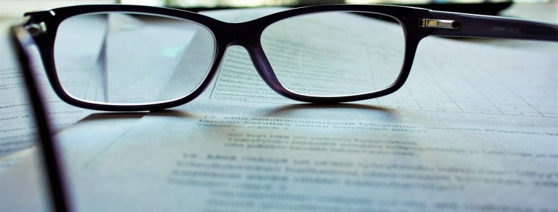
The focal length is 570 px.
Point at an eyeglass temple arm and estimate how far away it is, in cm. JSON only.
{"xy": [487, 26], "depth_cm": 18.3}
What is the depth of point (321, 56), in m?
0.222
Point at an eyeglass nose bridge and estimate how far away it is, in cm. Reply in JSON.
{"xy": [239, 34], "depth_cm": 18.1}
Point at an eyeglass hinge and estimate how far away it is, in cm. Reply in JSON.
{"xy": [440, 24], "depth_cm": 18.4}
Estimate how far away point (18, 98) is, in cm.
18.0
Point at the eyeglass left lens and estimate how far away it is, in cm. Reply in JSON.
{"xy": [131, 57], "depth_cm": 21.1}
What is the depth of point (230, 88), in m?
0.187
